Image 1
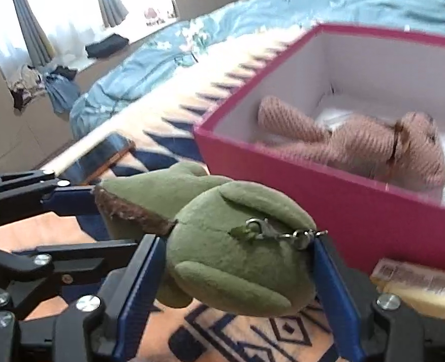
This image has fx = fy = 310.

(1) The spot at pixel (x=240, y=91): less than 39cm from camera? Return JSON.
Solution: {"result": true}
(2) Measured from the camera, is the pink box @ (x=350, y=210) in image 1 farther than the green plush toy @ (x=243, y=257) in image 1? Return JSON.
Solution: {"result": true}
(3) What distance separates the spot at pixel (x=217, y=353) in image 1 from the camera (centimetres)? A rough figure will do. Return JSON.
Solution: {"result_cm": 21}
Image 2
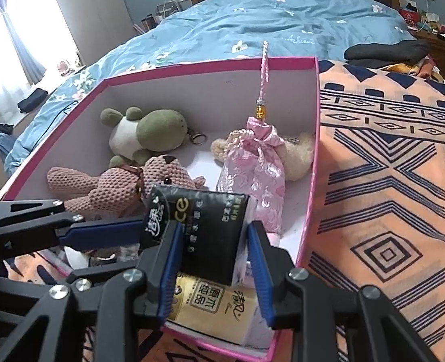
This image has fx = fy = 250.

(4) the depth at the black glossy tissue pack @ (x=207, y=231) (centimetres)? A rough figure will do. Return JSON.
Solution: {"result_cm": 12}
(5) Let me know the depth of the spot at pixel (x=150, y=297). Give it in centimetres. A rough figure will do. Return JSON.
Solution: {"result_cm": 7}
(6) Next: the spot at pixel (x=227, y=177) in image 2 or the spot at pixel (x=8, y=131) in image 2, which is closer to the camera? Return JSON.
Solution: {"result": "spot at pixel (x=227, y=177) in image 2"}
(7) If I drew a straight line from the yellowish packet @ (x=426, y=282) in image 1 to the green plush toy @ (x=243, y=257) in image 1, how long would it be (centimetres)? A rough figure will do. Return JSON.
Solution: {"result_cm": 12}
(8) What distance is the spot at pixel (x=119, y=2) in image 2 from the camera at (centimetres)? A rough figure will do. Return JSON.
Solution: {"result_cm": 208}
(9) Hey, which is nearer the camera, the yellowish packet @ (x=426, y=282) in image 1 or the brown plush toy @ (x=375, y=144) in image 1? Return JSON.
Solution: {"result": "yellowish packet"}
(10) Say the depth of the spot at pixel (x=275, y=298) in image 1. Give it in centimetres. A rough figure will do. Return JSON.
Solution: {"result_cm": 10}
